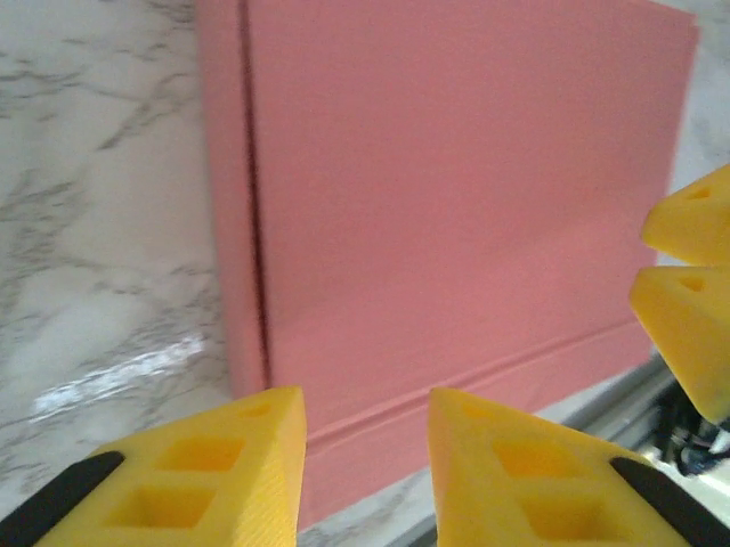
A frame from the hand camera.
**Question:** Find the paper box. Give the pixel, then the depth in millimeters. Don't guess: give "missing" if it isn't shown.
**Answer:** [456, 194], 166 millimeters

